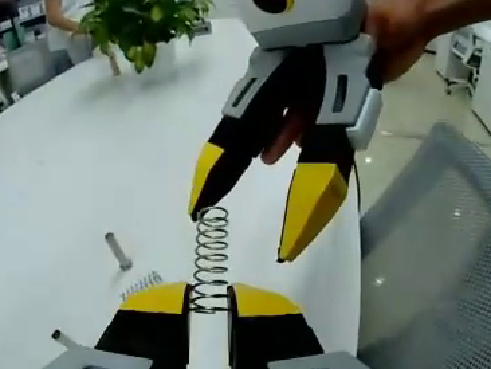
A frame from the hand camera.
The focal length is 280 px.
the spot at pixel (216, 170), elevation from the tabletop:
17.2 cm.
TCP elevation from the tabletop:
16.4 cm.
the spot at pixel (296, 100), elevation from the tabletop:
19.5 cm.
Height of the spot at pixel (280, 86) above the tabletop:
20.7 cm.
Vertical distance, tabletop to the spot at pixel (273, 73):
21.5 cm.
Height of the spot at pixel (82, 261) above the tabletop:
0.0 cm.
